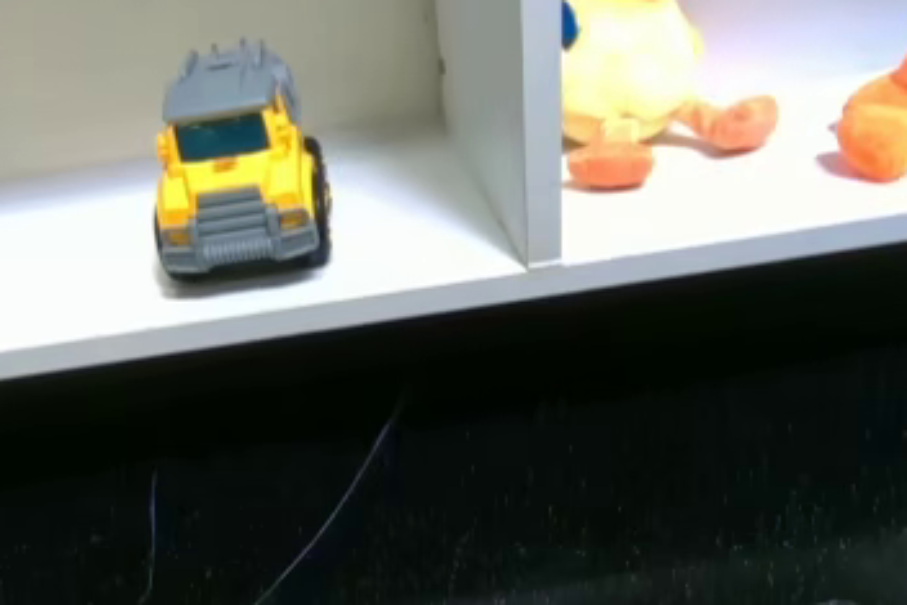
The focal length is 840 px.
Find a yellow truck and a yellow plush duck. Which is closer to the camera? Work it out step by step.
Yellow truck: pixel (246, 178), depth ≈ 29.0 cm
Yellow plush duck: pixel (630, 34), depth ≈ 34.0 cm
Comparison: 29.0 < 34.0
Answer: yellow truck
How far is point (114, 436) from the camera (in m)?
0.415
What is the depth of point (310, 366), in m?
0.445
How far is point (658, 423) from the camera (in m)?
0.368
